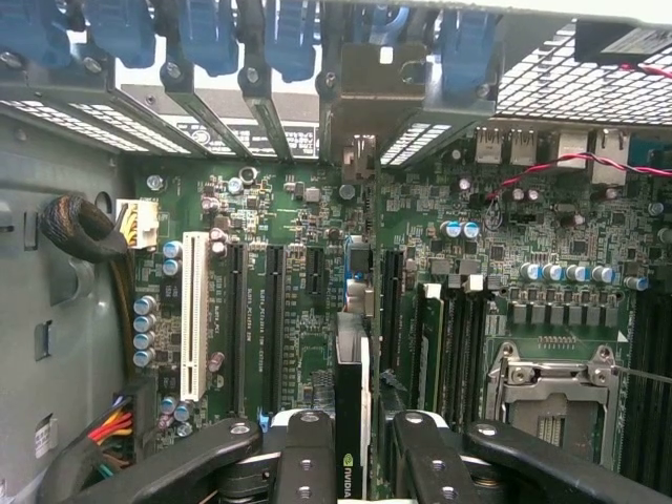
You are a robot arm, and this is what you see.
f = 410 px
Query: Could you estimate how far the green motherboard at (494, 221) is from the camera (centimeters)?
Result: 22.2 centimetres
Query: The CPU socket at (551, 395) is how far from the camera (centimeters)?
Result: 22.8 centimetres
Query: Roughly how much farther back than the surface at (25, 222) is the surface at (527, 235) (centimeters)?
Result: 7.7 centimetres
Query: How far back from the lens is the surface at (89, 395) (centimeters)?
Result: 19.1 centimetres
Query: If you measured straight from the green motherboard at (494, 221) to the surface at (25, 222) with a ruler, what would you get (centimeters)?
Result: 21.0 centimetres
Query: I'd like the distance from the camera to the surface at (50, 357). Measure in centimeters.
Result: 16.4 centimetres
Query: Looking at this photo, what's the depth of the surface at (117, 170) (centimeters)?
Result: 20.6 centimetres
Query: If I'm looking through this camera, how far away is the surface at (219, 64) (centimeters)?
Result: 9.9 centimetres
